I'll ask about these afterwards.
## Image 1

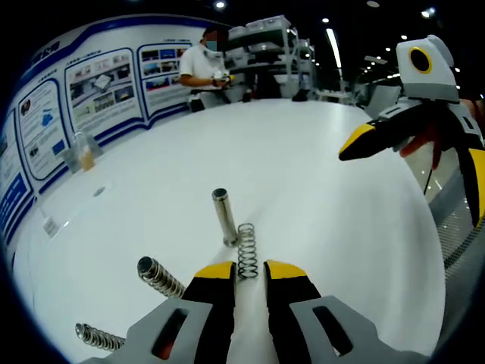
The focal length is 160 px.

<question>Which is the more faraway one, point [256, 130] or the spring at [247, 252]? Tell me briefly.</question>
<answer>Point [256, 130], by depth.</answer>
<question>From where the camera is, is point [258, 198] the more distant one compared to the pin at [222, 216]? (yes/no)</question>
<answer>Yes</answer>
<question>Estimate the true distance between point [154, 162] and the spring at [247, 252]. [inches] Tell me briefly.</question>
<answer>I get 12.7 inches.</answer>
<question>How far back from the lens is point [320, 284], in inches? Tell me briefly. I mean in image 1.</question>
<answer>3.9 inches, roughly.</answer>
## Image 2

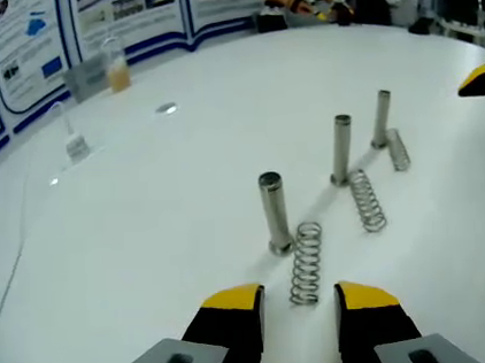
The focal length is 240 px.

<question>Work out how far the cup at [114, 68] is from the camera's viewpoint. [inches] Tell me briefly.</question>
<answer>It's 24.2 inches away.</answer>
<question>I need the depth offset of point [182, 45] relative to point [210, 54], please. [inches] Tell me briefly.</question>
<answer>About 45.6 inches further away.</answer>
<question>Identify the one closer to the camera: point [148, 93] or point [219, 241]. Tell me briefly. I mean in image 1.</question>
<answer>Point [219, 241], I think.</answer>
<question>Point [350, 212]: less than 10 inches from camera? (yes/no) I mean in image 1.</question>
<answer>Yes</answer>
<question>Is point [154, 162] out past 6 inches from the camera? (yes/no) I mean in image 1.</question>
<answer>Yes</answer>
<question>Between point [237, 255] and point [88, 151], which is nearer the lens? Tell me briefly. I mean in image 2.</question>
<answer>That's point [237, 255].</answer>
